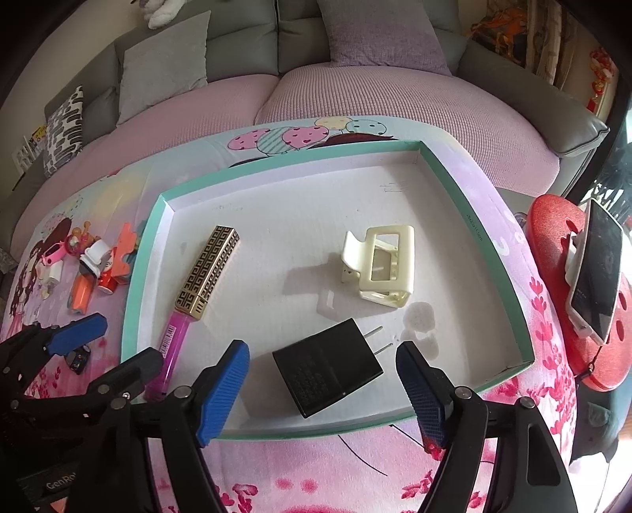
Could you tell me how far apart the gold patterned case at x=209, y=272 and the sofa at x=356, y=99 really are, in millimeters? 417 mm or so.
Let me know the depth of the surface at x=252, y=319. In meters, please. Depth: 0.170 m.
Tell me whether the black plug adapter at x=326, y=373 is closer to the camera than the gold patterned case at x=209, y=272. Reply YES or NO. YES
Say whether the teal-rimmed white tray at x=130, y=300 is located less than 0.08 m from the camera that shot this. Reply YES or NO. NO
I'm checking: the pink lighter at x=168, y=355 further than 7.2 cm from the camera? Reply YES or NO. YES
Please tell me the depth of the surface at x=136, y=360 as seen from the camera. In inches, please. Maybe 3.8 in.
